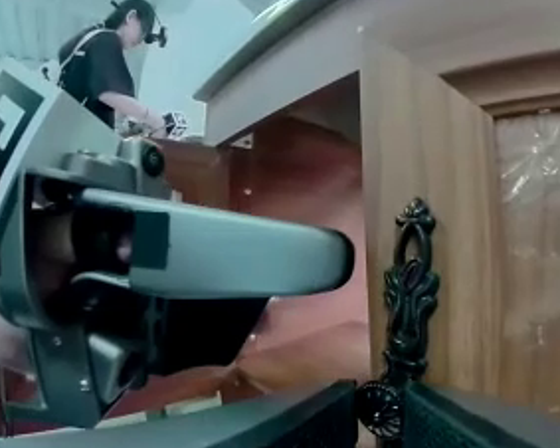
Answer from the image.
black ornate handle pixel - (x=402, y=286)
